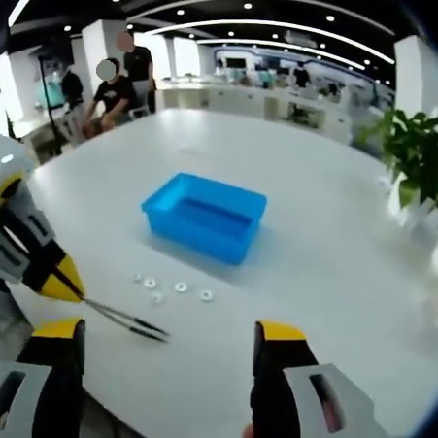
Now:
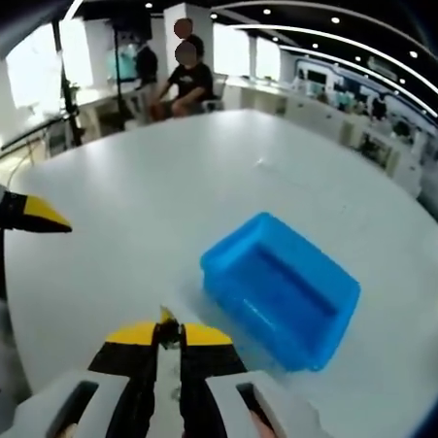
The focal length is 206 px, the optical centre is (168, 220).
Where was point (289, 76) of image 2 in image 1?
[210, 68]
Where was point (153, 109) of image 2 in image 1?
[85, 129]
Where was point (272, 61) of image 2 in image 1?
[191, 58]
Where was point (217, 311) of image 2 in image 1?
[164, 242]
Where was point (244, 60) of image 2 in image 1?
[163, 63]
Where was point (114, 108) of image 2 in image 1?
[48, 136]
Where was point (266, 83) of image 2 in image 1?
[187, 79]
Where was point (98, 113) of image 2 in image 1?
[34, 143]
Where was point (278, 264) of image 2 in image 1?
[202, 205]
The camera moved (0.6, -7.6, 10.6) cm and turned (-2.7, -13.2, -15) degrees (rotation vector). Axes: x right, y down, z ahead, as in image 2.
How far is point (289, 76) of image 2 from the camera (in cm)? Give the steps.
Match in image 1: (210, 68)
Lens distortion: too large to triangulate
Depth by eye ≈ 371.5 cm
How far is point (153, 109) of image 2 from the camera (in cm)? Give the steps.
Match in image 1: (85, 129)
Lens distortion: too large to triangulate
Depth by eye ≈ 190.6 cm
